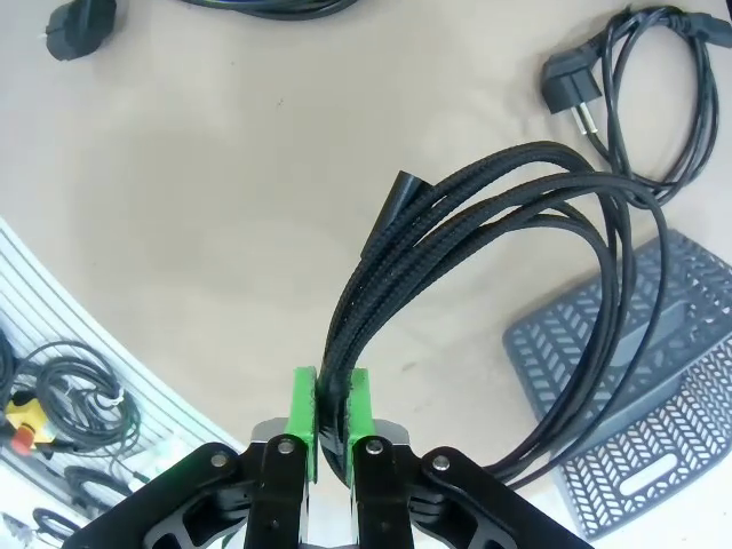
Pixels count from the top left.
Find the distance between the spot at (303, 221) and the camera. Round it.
I'd estimate 11 inches.
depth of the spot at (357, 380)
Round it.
The camera is 5 inches from the spot at (357, 380).
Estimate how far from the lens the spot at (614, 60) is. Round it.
Approximately 8 inches.
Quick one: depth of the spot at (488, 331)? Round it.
Somewhere near 13 inches.
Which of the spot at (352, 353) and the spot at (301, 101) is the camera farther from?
Farther: the spot at (301, 101)
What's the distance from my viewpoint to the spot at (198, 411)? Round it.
Depth: 14 inches.
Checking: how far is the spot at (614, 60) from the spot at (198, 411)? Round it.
Estimated: 17 inches.
